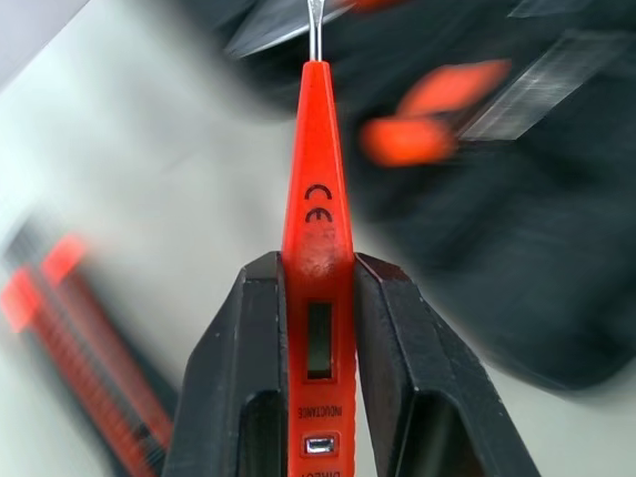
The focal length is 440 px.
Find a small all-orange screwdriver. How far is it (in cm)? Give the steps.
Location: (314, 144)
Edge pixels: (283, 238), (350, 237)
Apparent span = √((350 - 283)² + (238 - 237)²) = 67 px
Actual span ≈ 1.4 cm
Depth = focal length × actual span / apparent span = 440 × 1.4 / 67 = 9.2 cm
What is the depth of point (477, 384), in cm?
6.2
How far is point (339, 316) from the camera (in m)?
0.091
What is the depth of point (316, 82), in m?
0.094
